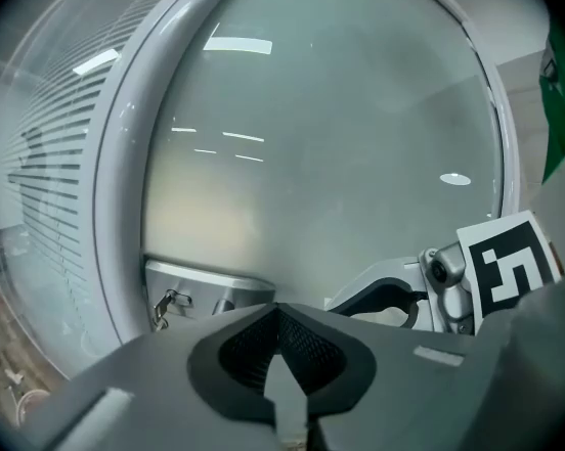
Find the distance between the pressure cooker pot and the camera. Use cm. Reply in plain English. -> I can't tell, because I don't see any pressure cooker pot.
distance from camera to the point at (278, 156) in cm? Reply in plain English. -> From the viewpoint of this photo, the point at (278, 156) is 16.4 cm away.
